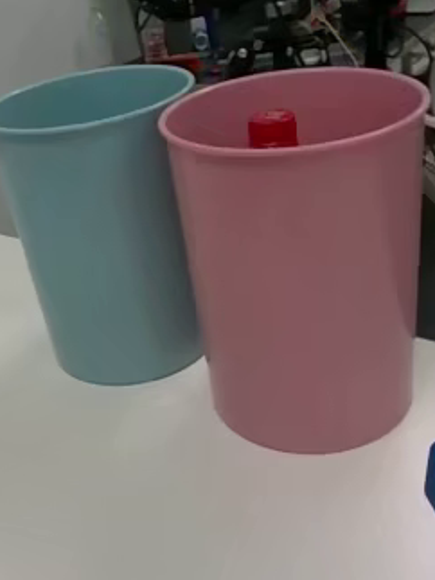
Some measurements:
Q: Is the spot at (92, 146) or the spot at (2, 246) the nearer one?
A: spot at (92, 146)
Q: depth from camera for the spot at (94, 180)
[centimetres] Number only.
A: 48.1
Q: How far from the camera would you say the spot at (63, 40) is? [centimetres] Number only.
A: 196.3
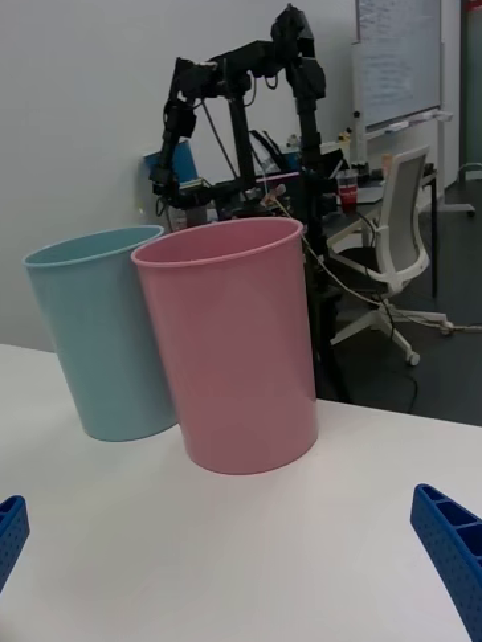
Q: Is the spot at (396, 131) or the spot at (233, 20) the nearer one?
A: spot at (233, 20)
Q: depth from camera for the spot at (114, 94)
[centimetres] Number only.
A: 204.9
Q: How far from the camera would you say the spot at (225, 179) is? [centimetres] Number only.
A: 265.2
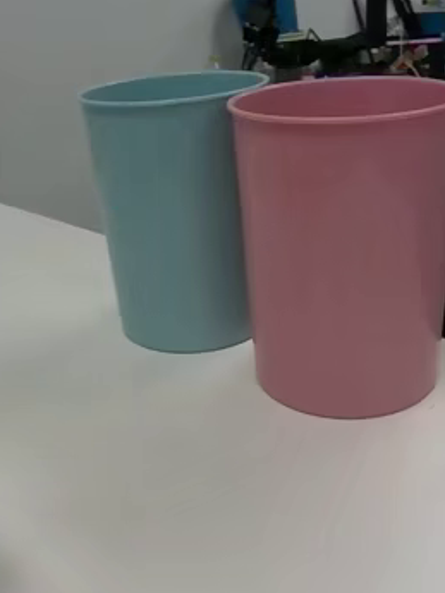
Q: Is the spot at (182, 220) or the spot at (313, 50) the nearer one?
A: spot at (182, 220)
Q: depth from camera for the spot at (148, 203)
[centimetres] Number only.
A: 55.3
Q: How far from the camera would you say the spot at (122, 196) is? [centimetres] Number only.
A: 56.2
